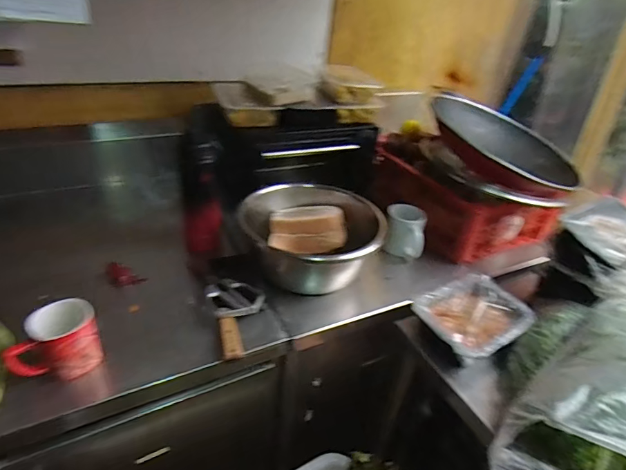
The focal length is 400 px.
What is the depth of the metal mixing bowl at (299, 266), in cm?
86.5
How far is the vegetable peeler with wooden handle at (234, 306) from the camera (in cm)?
70.5
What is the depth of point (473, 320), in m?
0.717
